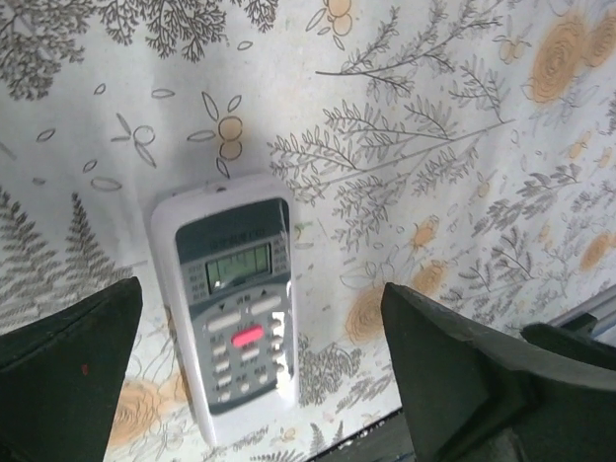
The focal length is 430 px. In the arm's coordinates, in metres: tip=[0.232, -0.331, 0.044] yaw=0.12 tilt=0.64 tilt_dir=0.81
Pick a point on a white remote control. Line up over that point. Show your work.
White remote control: pixel (221, 226)
Going straight down, the gripper lands at: (238, 269)
Offset right in the image ≈ -0.006 m
Offset up in the image ≈ 0.020 m
Image right, in the arm's axes = (cos(yaw), sin(yaw)) = (cos(0.12), sin(0.12)) = (0.993, 0.120)
Image up, in the arm's axes = (-sin(yaw), cos(yaw)) = (-0.120, 0.993)
Move = offset right * image right + offset up * image up = -0.006 * (0.993, 0.120) + 0.020 * (-0.120, 0.993) = (-0.008, 0.019) m
Target = tip + move = (0.232, -0.331) + (-0.008, 0.019) = (0.224, -0.312) m
Length of the move = sqrt((-0.008)^2 + 0.019^2) = 0.021 m
Lined up to begin with (within 0.02 m)? 0.021 >= 0.02, so no
